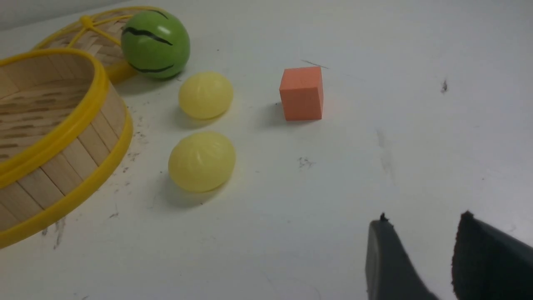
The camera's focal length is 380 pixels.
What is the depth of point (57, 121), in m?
0.381
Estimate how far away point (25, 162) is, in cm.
28.2
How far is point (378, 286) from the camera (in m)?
0.084
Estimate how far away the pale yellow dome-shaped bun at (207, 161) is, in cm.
29.5
